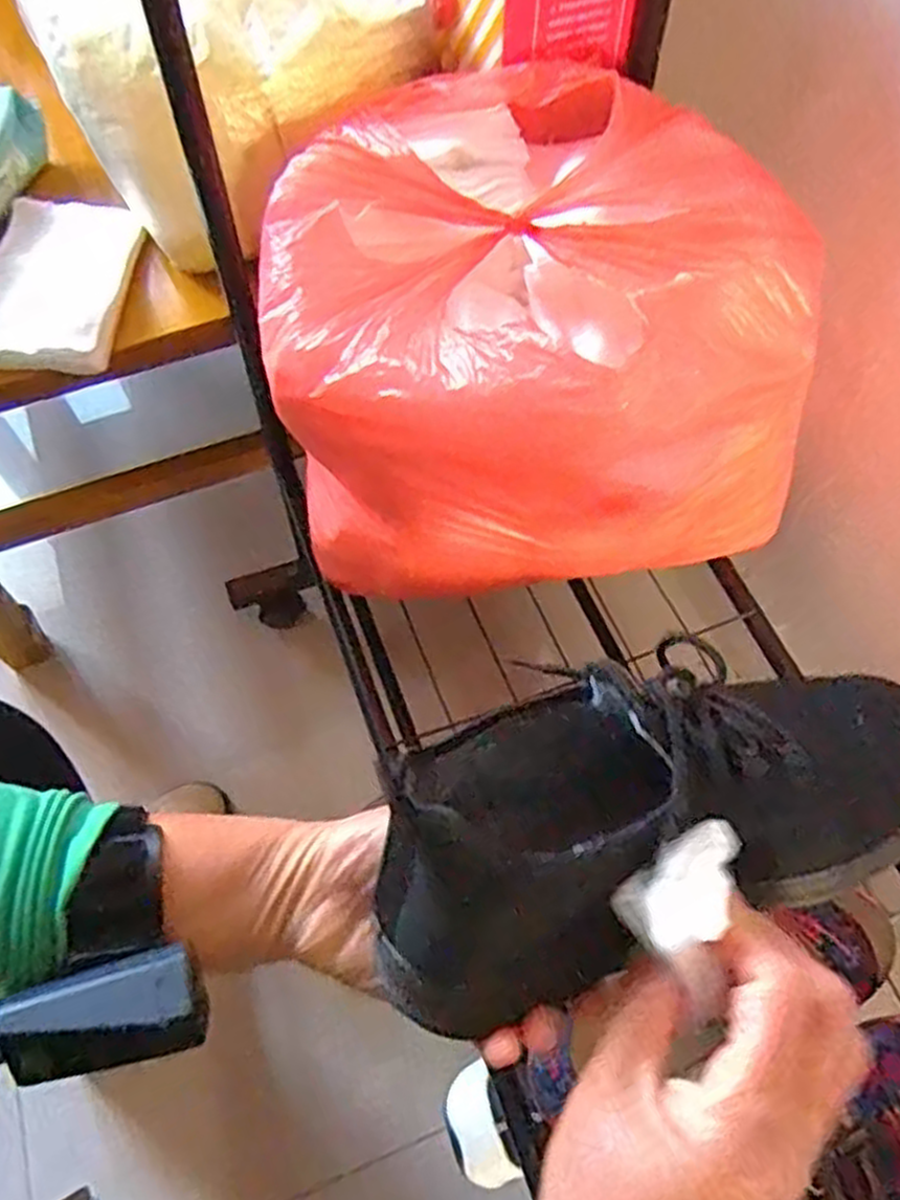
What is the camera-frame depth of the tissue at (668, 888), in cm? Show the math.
Edge pixels: (633, 937), (740, 841)
Actual size across the view ≈ 4.8 cm
Apparent size = √((740 - 633)² + (937 - 841)²) = 144 px
Focal length ≈ 820 px
Depth = focal length × actual size / apparent size = 820 × 4.8 / 144 = 27.3 cm
